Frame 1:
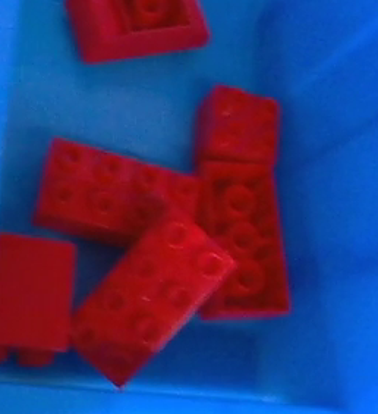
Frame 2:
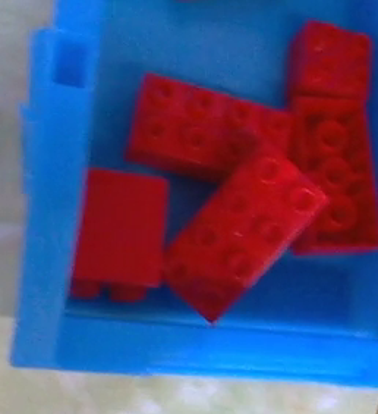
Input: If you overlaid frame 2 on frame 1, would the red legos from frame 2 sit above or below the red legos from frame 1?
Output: Above.
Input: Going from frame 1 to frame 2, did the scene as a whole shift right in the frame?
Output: Yes.
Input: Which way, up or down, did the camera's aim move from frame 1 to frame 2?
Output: Down.
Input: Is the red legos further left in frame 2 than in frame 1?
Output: No.
